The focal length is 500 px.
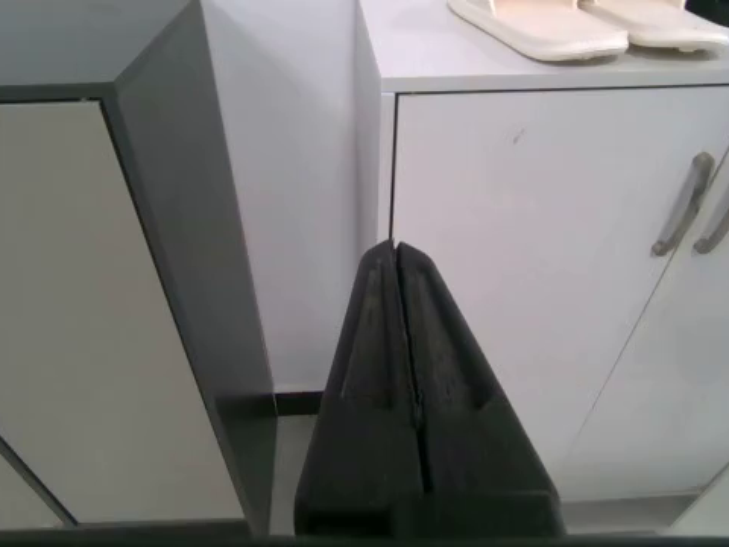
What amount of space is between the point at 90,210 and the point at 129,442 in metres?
0.261

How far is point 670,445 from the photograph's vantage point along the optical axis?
52.9 centimetres

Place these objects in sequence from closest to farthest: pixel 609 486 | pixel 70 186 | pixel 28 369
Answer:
1. pixel 70 186
2. pixel 28 369
3. pixel 609 486

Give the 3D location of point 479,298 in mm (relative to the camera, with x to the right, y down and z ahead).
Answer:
(78, 17, 346)

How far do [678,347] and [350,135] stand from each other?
1.117ft

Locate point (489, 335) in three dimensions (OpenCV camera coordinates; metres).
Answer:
(0.093, 0.046, 0.375)

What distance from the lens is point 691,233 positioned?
0.320 m

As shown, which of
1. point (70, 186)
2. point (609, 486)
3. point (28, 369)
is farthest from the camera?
point (609, 486)

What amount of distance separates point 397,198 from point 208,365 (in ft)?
0.716

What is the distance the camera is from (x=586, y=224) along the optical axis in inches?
12.15

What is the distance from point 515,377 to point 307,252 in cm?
28.1

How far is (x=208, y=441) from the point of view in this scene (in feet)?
1.488

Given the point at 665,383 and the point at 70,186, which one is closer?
the point at 70,186

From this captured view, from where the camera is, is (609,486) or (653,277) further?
(609,486)

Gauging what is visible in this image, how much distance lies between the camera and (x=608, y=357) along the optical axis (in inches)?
16.05

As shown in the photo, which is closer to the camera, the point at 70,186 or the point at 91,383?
the point at 70,186

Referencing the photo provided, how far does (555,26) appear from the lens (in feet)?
0.877

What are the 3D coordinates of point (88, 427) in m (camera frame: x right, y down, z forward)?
(-0.243, 0.136, 0.429)

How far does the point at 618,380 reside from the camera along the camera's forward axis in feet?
1.421

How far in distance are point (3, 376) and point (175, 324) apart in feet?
0.511

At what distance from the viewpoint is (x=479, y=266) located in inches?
12.84

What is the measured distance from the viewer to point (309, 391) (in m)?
0.775

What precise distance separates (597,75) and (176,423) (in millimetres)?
406
